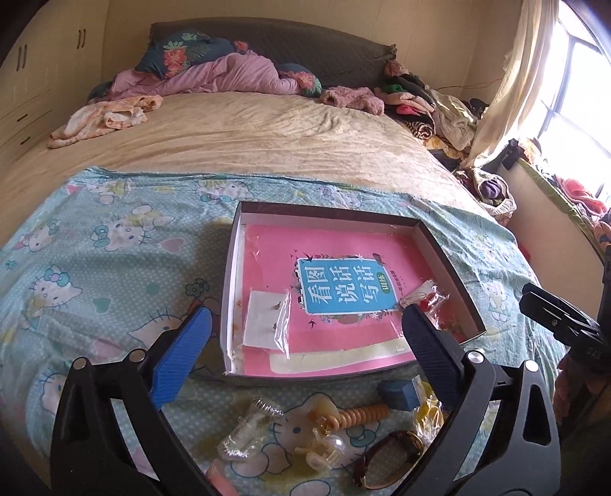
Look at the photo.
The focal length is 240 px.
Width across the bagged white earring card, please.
4.1 centimetres
